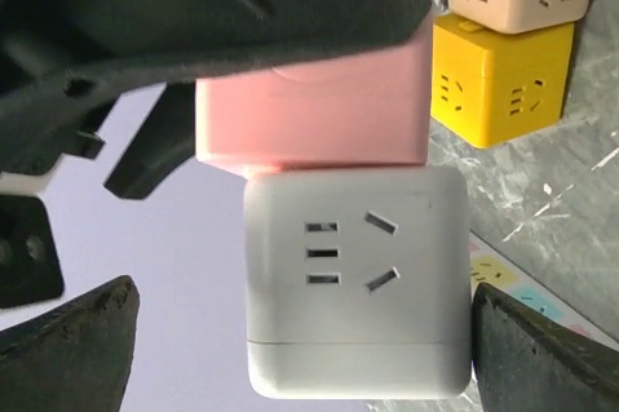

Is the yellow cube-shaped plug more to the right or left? Right.
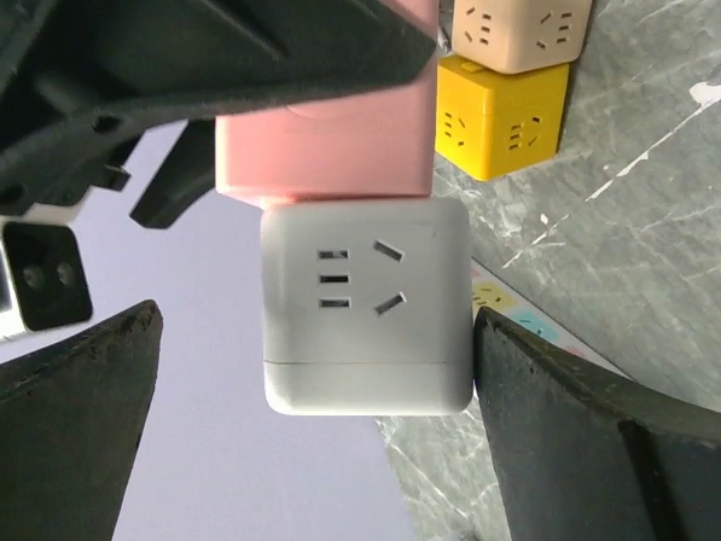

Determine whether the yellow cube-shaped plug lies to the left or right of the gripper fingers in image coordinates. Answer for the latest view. Right.
